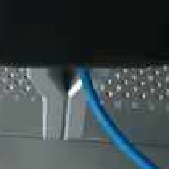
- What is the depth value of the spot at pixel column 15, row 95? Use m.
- 0.573 m
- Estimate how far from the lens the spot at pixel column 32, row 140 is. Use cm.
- 53.2 cm
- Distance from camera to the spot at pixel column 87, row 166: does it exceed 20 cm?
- yep
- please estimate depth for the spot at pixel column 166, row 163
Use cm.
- 53.3 cm
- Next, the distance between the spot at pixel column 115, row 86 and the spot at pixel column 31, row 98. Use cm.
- 10.4 cm
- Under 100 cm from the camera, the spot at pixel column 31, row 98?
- yep
